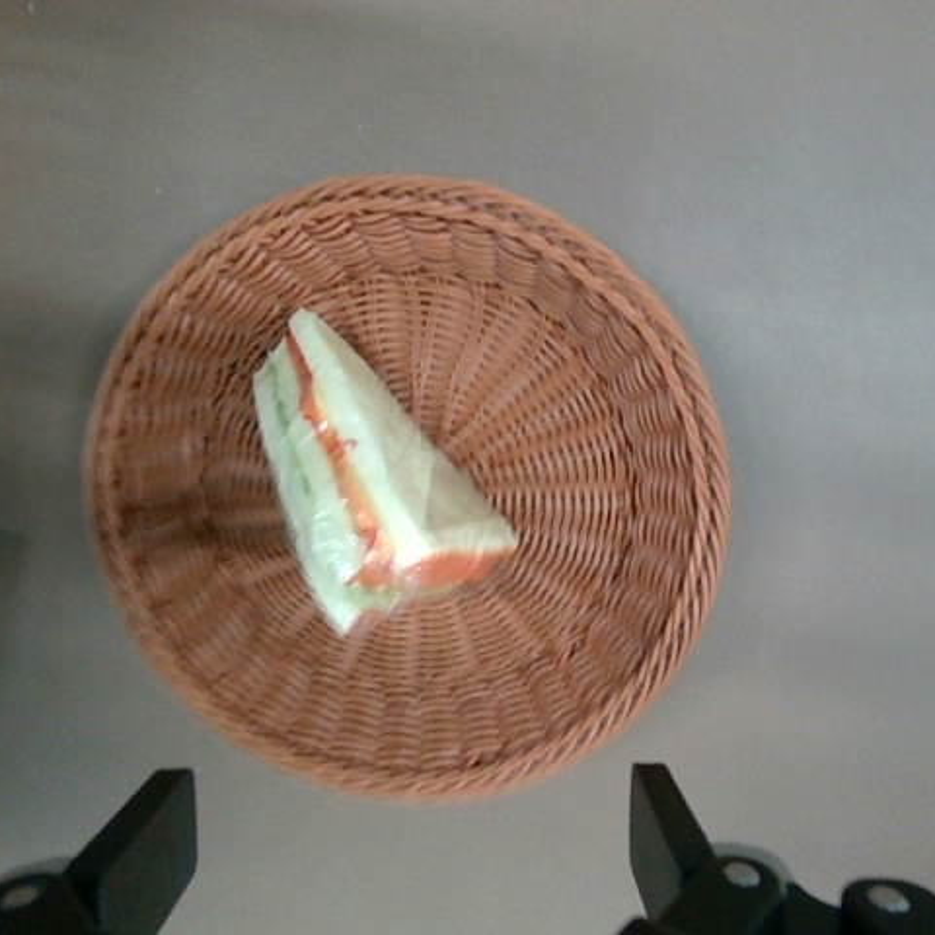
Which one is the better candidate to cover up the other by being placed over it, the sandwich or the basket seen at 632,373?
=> the basket
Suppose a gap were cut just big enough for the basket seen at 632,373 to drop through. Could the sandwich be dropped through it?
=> yes
